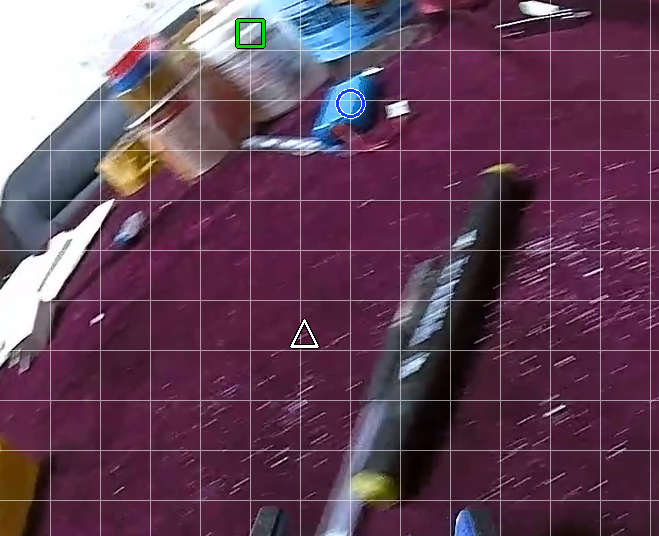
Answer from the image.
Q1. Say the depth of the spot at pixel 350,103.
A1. 0.356 metres

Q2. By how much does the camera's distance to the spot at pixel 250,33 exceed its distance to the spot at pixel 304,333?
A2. 0.183 metres

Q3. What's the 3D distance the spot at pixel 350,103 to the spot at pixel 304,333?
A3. 0.183 metres

